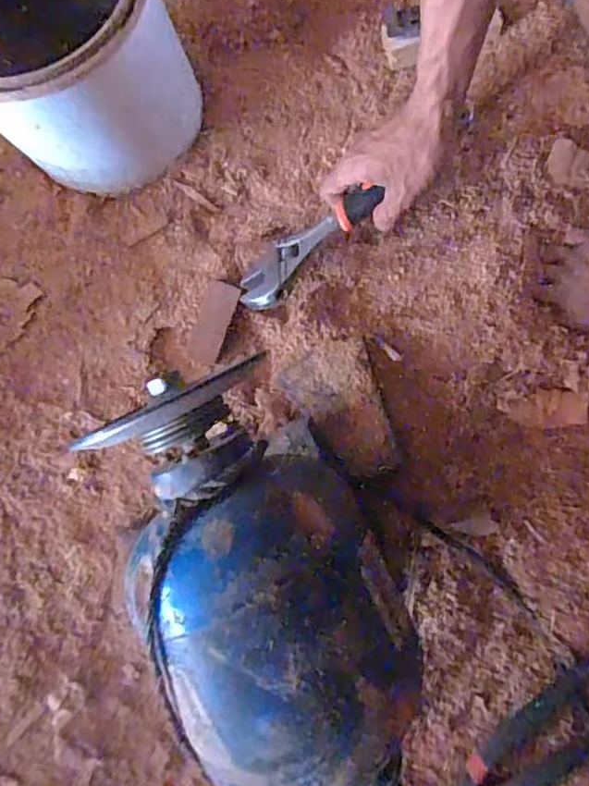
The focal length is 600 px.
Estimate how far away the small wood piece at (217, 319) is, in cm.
52.7
